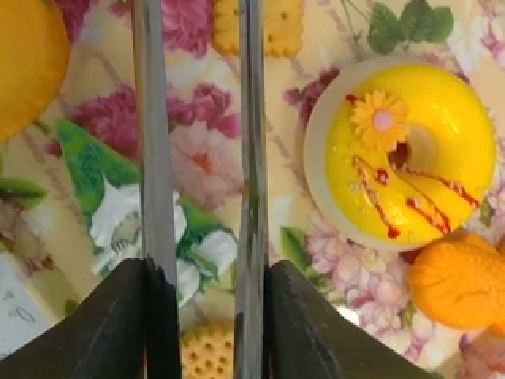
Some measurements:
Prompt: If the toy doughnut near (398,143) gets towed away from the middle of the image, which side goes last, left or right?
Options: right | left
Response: left

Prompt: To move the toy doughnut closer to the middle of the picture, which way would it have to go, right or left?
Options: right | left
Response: left

